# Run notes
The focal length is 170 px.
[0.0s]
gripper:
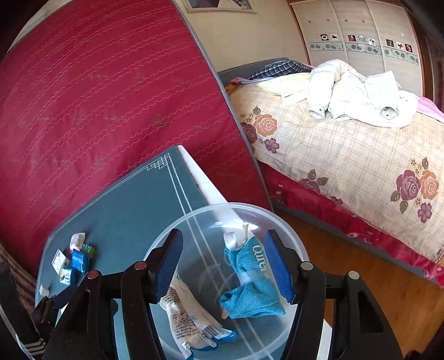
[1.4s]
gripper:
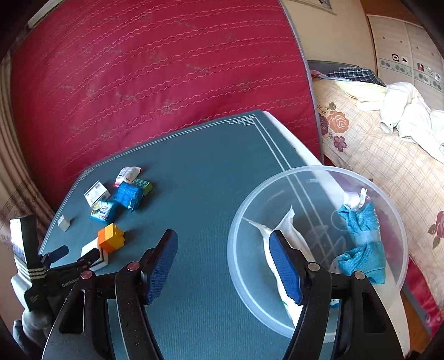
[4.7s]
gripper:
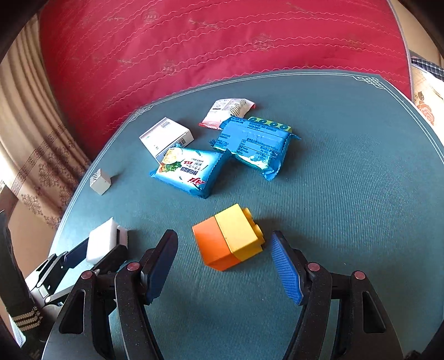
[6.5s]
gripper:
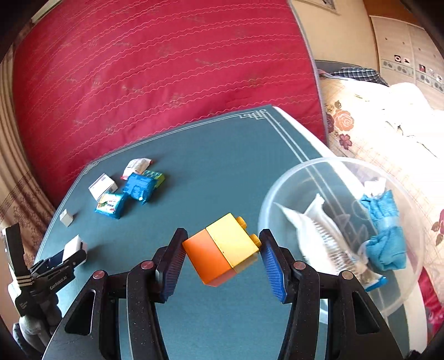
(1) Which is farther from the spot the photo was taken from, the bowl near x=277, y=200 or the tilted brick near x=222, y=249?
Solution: the bowl
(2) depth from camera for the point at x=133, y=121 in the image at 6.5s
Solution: around 60.6 centimetres
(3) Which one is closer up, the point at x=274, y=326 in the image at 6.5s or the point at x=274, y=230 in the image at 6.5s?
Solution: the point at x=274, y=326 in the image at 6.5s
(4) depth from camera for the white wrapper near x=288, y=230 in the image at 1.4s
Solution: around 16.5 centimetres
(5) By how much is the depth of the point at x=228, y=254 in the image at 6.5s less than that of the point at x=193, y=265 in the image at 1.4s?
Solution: 10.7 centimetres
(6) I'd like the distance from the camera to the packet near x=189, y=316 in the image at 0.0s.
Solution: around 14.3 centimetres
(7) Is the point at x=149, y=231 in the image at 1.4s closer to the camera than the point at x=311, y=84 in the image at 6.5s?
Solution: yes
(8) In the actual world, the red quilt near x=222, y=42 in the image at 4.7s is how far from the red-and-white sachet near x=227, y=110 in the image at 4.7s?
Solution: around 38.1 centimetres
